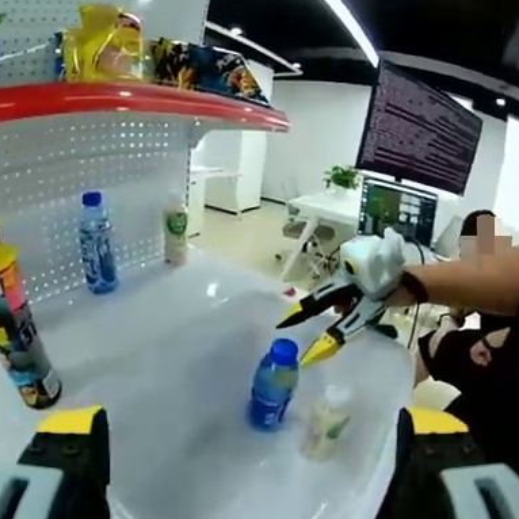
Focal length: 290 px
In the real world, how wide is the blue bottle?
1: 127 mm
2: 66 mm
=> 2
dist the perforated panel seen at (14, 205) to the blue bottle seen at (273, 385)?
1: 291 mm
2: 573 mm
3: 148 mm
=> 2
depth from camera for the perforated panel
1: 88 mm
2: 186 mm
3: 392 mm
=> 3
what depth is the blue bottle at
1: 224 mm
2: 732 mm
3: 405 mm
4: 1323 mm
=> 3
